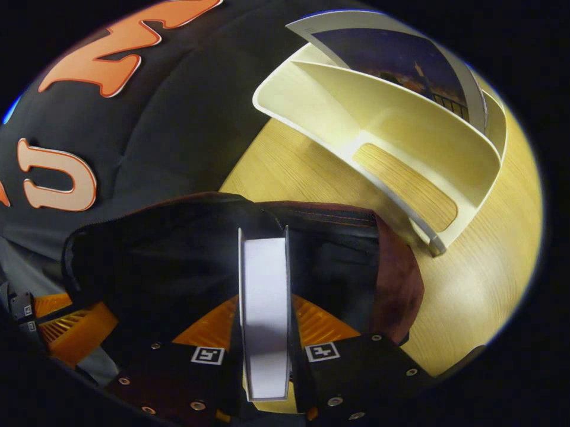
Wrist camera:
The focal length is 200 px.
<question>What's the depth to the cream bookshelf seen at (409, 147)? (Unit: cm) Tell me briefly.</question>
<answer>The cream bookshelf seen at (409, 147) is at a depth of 21 cm.</answer>
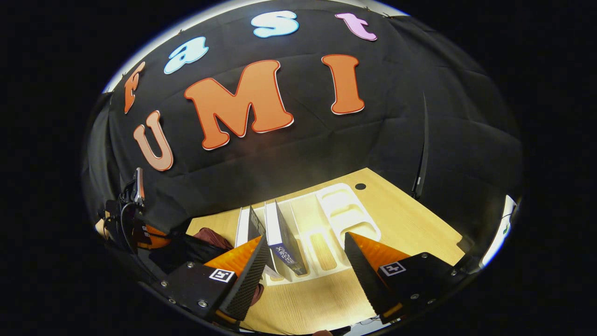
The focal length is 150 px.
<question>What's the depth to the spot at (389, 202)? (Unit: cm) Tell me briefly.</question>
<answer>The spot at (389, 202) is at a depth of 54 cm.</answer>
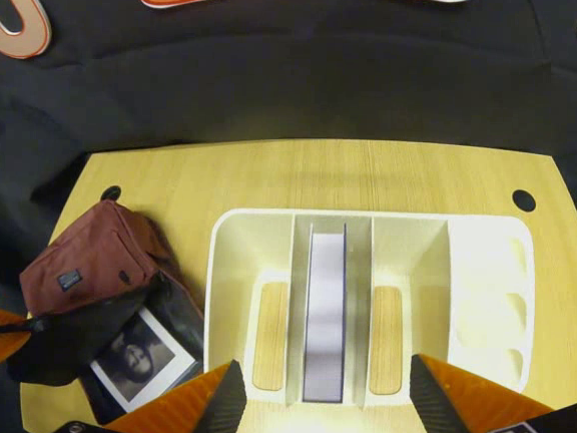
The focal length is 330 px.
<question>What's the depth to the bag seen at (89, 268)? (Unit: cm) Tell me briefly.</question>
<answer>The bag seen at (89, 268) is at a depth of 43 cm.</answer>
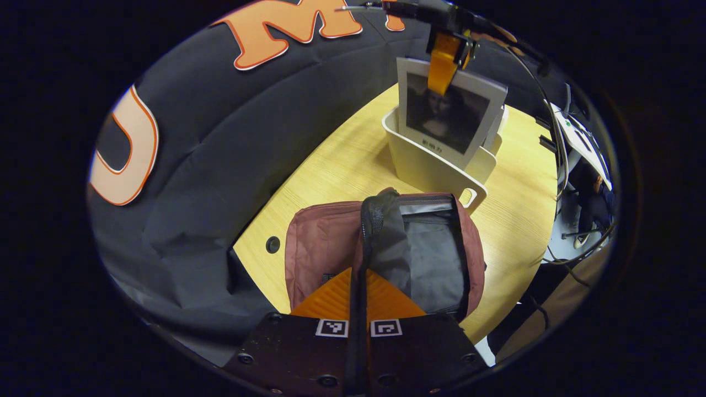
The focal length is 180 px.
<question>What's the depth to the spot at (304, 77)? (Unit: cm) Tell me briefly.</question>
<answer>The spot at (304, 77) is at a depth of 31 cm.</answer>
